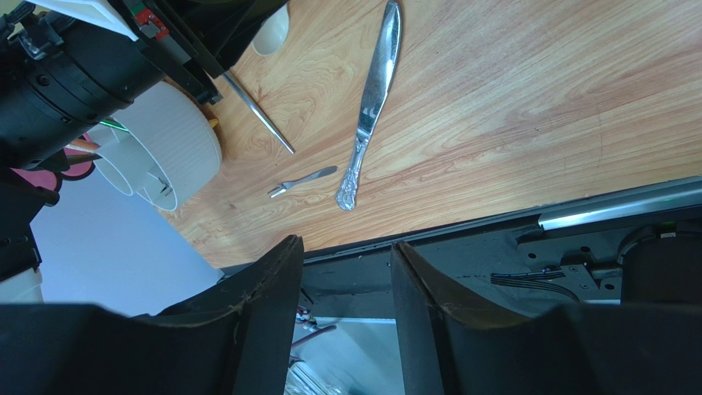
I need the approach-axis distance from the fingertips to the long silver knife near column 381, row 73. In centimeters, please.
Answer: 16.1 centimeters
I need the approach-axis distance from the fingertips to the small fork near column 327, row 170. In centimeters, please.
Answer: 18.3 centimeters
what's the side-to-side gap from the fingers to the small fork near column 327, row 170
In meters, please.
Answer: 0.020 meters left
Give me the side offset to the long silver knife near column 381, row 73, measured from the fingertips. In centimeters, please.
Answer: 2.7 centimeters right
